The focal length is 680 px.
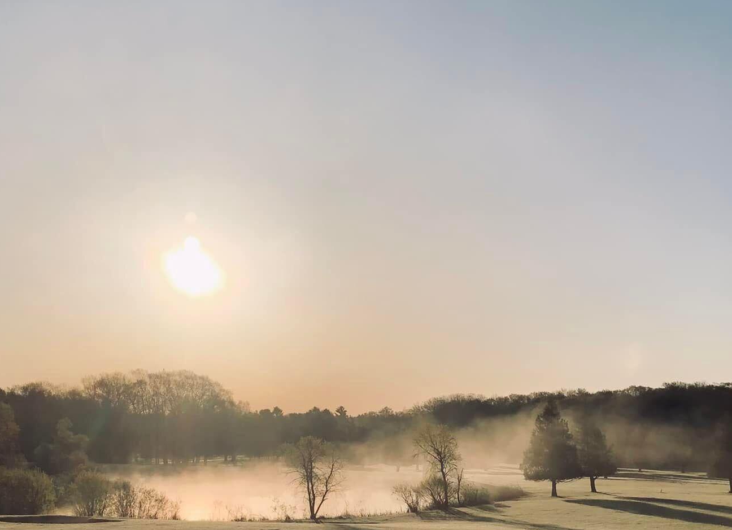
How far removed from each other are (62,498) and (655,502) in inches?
2258

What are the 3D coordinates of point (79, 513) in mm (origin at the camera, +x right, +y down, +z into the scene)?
(-25789, 22832, 64269)

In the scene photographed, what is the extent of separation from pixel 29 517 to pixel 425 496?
41.6 metres

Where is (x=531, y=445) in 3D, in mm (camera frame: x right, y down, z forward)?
(19269, 21108, 77319)

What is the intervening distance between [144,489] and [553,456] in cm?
4436

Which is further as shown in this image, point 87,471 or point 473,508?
point 87,471

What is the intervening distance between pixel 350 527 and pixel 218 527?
7461 mm

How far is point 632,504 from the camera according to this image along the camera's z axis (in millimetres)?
58562

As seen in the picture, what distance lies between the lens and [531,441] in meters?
77.7

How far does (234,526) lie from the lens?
129ft

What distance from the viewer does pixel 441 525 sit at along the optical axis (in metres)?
43.0

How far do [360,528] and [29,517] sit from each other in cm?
1922

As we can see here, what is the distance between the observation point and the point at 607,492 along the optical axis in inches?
2950

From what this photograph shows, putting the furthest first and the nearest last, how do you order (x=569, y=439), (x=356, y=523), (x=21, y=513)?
(x=569, y=439) → (x=21, y=513) → (x=356, y=523)

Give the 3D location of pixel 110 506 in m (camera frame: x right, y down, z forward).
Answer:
(-23.74, 22.90, 66.17)

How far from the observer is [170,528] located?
120ft

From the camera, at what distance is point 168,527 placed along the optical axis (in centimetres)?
3720

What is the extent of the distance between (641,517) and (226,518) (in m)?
44.6

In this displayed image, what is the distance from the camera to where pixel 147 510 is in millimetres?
67779

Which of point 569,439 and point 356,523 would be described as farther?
point 569,439

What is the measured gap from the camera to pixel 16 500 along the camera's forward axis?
6407 cm

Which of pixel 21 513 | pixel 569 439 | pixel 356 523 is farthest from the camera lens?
pixel 569 439
